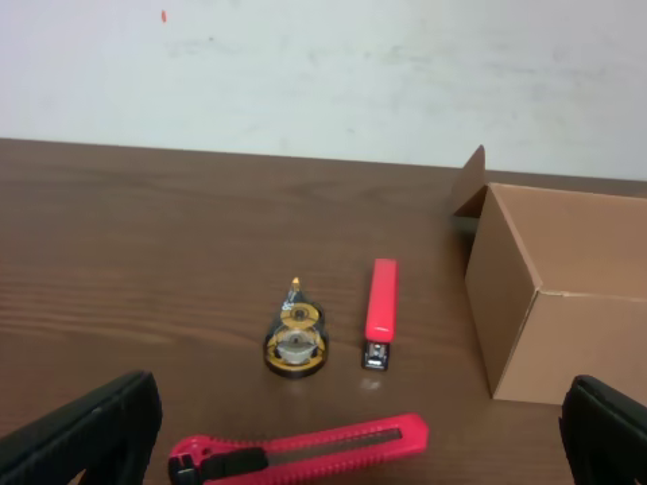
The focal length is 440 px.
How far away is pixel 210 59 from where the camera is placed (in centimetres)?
55.0

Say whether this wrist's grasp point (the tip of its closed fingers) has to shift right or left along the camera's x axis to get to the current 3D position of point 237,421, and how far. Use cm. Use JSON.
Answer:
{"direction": "left", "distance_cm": 5.9}

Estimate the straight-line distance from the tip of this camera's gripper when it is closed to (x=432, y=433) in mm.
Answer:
204

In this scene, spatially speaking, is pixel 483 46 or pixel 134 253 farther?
pixel 483 46

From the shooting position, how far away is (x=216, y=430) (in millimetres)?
269

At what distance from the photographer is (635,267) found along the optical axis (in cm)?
36.3

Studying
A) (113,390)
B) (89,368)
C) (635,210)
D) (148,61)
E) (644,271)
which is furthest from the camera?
(148,61)

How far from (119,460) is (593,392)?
0.094 meters

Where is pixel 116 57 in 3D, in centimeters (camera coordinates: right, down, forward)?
(-25.2, -22.8, 55.6)

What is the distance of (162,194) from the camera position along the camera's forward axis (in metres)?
0.510

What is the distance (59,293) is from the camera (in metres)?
0.369

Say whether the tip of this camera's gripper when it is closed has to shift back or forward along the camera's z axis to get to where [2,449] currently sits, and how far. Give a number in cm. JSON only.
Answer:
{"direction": "back", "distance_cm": 3.0}

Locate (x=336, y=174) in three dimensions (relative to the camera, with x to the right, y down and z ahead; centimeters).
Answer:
(1.8, -8.9, 57.5)

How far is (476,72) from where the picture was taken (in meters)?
0.536

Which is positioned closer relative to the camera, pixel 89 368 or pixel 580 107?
pixel 89 368

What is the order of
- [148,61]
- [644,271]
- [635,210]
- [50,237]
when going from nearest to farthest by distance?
[635,210] → [644,271] → [50,237] → [148,61]

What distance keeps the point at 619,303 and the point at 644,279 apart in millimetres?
189

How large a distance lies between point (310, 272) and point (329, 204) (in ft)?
0.429

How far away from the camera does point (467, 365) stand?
31.4 centimetres

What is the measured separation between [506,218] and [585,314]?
3.33 inches

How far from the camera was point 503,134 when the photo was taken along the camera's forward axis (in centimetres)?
57.7

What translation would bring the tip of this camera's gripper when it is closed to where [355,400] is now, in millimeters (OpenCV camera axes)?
(14, 71, 193)

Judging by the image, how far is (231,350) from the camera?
32.2cm

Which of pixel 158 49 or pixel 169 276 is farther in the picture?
pixel 158 49

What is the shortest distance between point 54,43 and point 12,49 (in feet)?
0.174

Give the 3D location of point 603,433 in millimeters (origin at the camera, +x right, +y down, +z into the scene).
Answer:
(52, 36, 77)

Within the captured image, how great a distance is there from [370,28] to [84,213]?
379mm
